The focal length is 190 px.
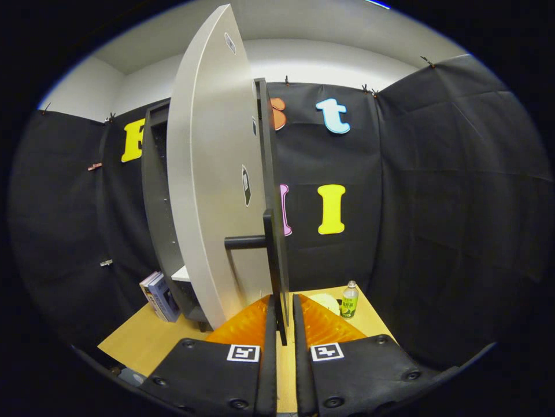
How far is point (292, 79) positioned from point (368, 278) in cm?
158.6

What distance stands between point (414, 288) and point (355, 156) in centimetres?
96.1

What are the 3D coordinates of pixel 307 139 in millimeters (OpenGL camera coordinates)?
(162, 438, -983)

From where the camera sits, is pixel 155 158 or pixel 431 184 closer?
pixel 155 158

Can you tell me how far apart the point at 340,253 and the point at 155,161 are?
1090 millimetres

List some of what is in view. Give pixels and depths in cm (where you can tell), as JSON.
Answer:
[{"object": "pale grey cabinet door", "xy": [210, 191]}, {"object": "wooden table", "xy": [141, 341]}, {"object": "green bottle", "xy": [349, 299], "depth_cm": 64.3}]

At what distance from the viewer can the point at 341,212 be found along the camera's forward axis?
104.9 cm

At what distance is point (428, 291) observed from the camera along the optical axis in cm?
67.3

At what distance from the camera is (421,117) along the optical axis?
2.148ft

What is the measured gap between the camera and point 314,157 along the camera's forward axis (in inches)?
39.29

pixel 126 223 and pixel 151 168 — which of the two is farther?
pixel 126 223

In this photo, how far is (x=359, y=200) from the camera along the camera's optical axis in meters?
1.04

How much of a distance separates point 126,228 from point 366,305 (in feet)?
4.63

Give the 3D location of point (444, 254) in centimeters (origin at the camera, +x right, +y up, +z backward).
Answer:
(80.2, -24.4, -61.9)

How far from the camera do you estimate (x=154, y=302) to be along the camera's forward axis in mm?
585

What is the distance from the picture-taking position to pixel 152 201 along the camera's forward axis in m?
0.49

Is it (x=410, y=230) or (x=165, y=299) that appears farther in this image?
(x=410, y=230)

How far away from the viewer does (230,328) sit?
8.4cm
